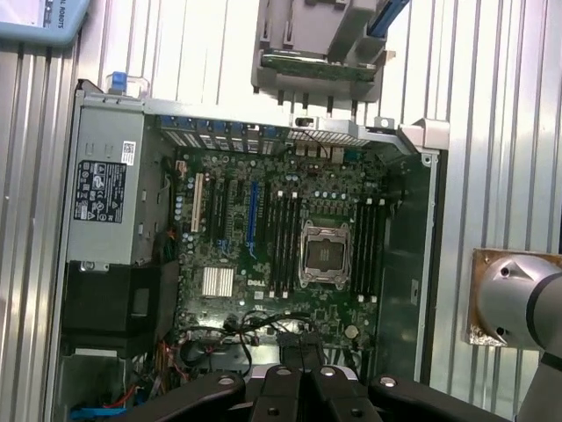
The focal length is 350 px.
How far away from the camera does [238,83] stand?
545 mm

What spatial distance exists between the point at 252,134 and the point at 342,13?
295 mm

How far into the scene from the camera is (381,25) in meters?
0.496

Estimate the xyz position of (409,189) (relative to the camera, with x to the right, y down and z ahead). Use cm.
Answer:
(17.6, -3.5, 46.9)

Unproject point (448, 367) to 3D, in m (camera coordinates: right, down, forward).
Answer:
(0.277, 0.251, 0.565)

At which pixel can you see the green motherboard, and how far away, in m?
[262, 265], 0.524 m

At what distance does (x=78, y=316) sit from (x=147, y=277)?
78mm

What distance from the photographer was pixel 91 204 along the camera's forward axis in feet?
1.198

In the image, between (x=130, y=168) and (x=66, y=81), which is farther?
(x=66, y=81)

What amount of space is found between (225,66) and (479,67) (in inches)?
16.77

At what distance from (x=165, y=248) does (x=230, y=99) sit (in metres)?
0.250

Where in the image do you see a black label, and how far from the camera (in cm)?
[104, 189], 36.7 cm

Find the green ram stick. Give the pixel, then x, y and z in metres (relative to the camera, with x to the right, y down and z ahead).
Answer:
[320, 63], at (0.055, -0.207, 0.473)

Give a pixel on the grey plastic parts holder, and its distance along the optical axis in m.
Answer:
(281, 40), 0.539 m

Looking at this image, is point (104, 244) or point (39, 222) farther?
point (39, 222)

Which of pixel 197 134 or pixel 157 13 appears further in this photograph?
pixel 157 13

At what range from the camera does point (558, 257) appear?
57.2 centimetres

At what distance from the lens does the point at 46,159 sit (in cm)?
52.1

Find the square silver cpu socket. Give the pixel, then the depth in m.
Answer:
[326, 250], 0.529 m

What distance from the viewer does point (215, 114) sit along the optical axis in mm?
374

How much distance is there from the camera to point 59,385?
0.379 m

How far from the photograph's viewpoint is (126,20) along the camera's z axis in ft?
1.754
